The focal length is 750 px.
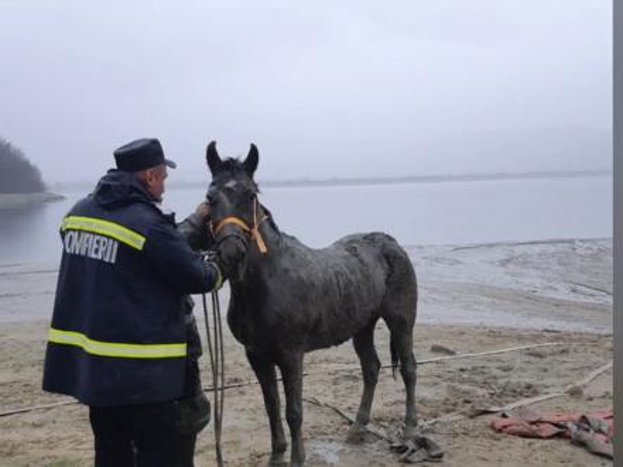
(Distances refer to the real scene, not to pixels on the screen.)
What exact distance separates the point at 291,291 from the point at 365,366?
1240 mm

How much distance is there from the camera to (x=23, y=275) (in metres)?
7.22

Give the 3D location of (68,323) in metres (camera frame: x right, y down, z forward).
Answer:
(-0.96, 0.36, 2.93)

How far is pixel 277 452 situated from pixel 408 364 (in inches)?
46.9

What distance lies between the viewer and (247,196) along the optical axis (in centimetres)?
358

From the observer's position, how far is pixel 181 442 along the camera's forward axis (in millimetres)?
2988

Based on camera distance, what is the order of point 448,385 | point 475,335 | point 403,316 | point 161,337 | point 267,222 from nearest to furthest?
point 161,337 → point 267,222 → point 403,316 → point 448,385 → point 475,335

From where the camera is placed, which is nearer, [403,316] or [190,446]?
[190,446]

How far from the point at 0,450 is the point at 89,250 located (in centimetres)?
249

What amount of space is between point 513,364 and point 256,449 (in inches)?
118

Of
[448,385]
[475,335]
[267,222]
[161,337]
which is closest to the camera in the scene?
[161,337]

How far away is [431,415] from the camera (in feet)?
17.8

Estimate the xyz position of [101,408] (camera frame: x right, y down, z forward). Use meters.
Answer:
(-0.83, 0.69, 2.94)

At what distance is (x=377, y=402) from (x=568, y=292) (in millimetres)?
3886

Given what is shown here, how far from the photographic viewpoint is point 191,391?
10.1 feet

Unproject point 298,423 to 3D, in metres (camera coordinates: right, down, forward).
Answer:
(-0.07, 1.03, 4.03)

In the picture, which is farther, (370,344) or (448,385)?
(448,385)

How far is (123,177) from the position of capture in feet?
9.52

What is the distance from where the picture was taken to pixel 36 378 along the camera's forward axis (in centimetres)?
613

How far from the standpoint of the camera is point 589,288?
832 centimetres

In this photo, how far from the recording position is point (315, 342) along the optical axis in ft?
13.6

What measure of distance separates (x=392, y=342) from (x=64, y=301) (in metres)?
2.53

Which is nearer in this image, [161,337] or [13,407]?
[161,337]
